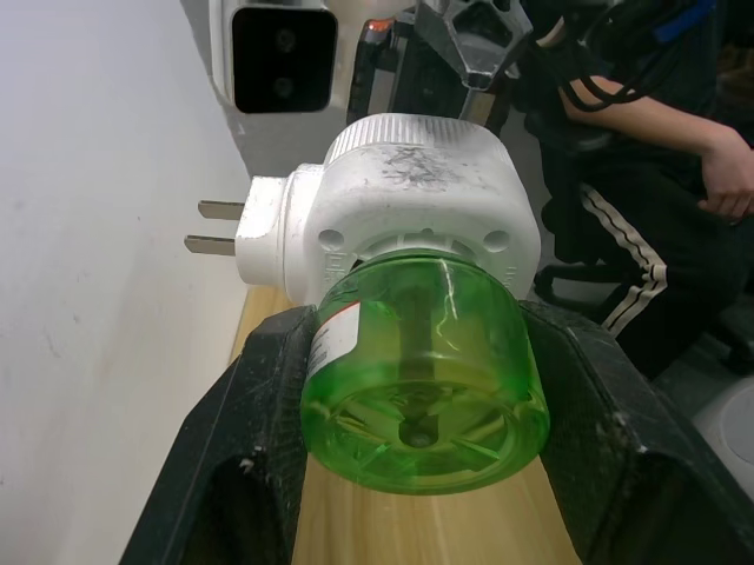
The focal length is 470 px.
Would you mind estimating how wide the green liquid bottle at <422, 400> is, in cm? About 3.7 cm
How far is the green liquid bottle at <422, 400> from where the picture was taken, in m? About 0.071 m
